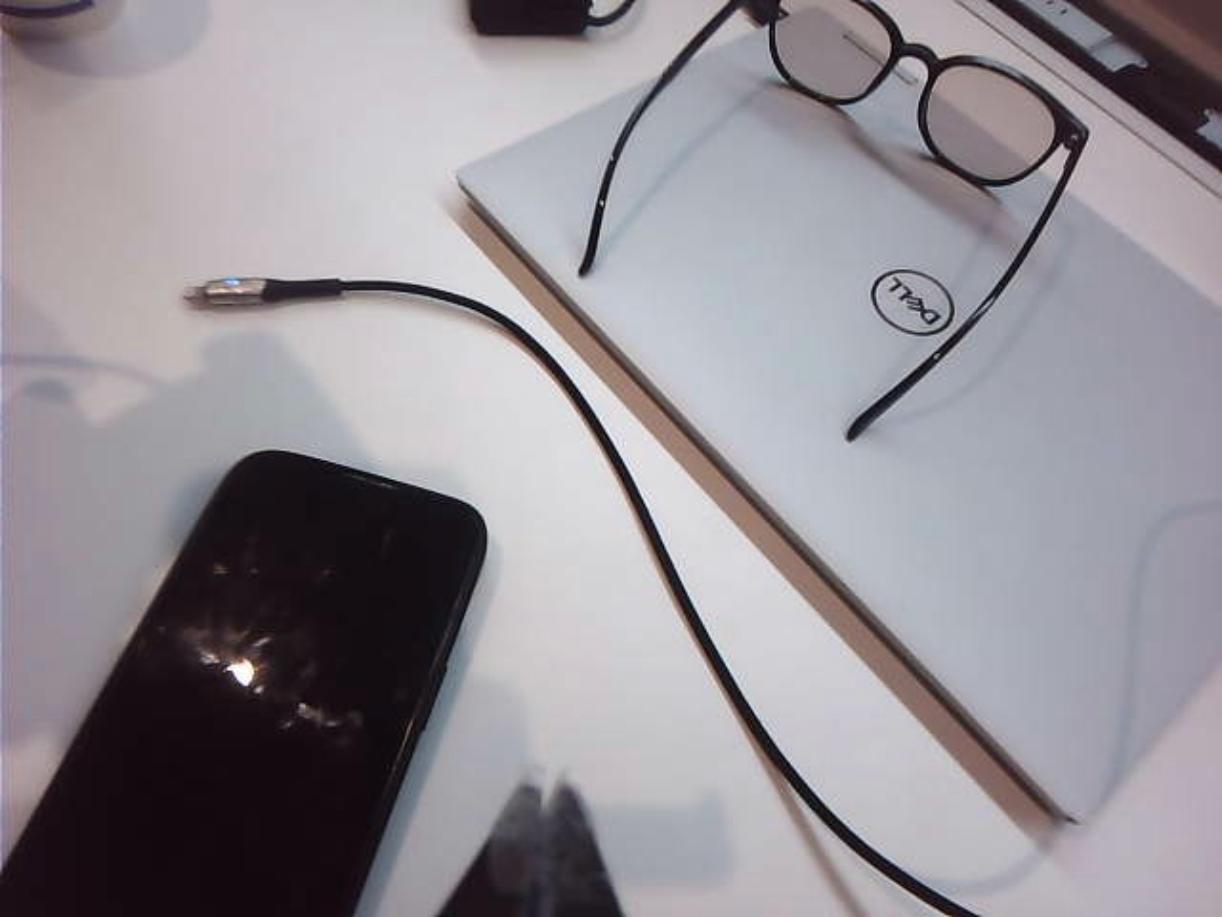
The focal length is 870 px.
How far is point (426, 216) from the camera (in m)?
0.335
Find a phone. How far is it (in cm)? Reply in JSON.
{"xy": [226, 782], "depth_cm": 21.7}
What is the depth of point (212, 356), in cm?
29.3
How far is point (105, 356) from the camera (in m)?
0.288
